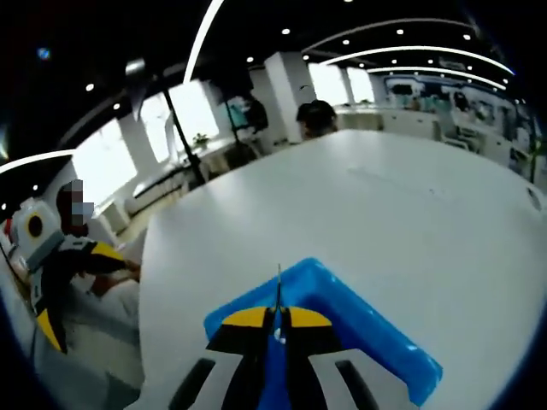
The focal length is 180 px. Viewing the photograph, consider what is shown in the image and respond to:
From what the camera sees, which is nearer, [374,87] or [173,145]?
[173,145]

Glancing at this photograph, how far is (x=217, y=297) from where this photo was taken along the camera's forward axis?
21.9cm

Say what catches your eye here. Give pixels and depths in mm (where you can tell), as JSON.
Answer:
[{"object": "tweezers", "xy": [279, 295]}, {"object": "container", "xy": [360, 333], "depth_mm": 126}]

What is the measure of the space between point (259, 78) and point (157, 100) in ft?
7.876

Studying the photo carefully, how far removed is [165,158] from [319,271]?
4.256 m

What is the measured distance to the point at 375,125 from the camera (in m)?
2.425

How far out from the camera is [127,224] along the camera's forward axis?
306.0cm

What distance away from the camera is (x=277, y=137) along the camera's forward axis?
4155 mm

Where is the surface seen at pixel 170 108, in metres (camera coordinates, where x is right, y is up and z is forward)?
(-0.495, 0.517, 0.628)

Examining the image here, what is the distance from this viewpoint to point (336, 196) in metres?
0.353

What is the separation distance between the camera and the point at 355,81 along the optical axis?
13.144 ft

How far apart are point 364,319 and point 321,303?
61mm

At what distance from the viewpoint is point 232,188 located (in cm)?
55.7

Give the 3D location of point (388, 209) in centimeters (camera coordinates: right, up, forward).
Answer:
(19.8, 1.6, 27.4)

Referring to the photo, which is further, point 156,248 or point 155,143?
point 155,143

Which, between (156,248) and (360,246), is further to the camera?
(156,248)

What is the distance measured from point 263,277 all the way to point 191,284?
4.71 inches

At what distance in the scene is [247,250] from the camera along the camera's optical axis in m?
0.287
